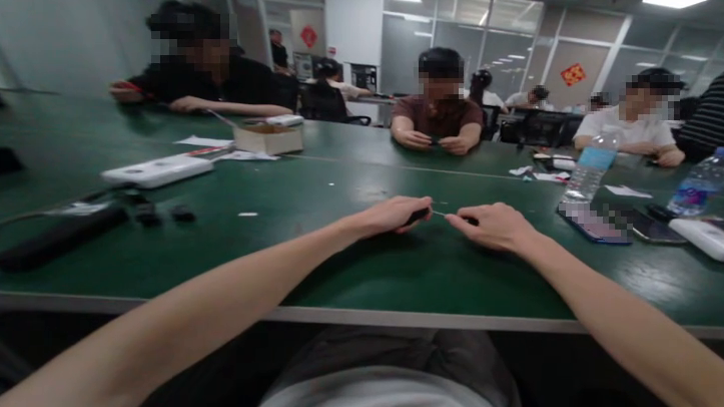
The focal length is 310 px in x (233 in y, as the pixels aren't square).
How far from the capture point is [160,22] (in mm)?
1330

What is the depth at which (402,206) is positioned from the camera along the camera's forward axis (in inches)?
16.17

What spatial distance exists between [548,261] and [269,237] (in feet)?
1.204

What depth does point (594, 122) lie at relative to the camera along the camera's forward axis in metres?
1.299

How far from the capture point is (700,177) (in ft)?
1.665

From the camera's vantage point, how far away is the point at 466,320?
278mm

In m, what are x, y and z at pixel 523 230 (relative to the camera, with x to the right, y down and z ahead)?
(0.203, 0.046, 0.359)

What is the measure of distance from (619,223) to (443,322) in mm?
434

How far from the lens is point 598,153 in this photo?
522 mm

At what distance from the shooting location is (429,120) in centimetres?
139.3

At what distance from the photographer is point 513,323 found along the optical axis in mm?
272

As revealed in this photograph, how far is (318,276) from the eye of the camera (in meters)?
0.374

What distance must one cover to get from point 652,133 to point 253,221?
1853mm

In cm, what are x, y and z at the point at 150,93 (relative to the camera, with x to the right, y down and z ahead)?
(-70.3, -50.7, 136.1)

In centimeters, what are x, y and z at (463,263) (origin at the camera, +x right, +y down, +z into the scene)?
(12.7, 10.1, 37.6)

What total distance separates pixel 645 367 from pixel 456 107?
1.373 metres
